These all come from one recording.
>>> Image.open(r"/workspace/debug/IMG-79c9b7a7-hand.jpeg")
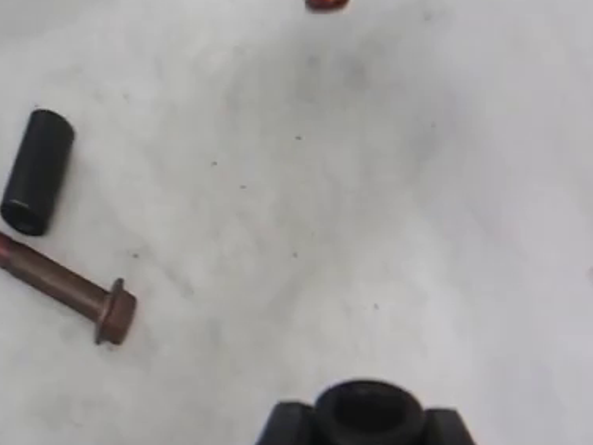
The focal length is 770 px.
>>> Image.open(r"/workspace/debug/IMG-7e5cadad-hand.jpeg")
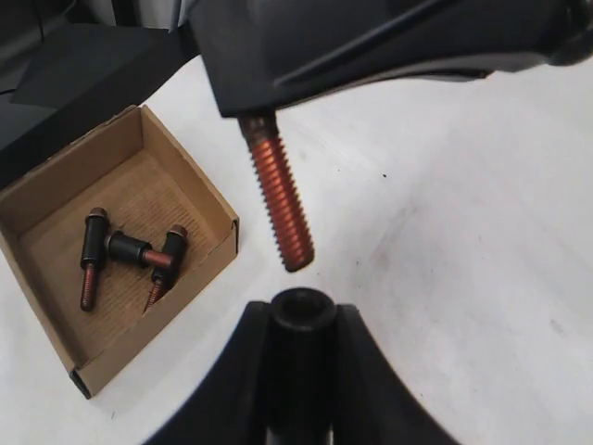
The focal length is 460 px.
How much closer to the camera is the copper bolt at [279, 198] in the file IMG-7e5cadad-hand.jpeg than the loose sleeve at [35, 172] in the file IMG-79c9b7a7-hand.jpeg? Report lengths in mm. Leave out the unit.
153
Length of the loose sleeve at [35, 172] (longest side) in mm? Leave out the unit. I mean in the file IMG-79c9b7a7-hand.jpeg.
44
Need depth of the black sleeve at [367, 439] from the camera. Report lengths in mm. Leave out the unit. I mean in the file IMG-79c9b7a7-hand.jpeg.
100
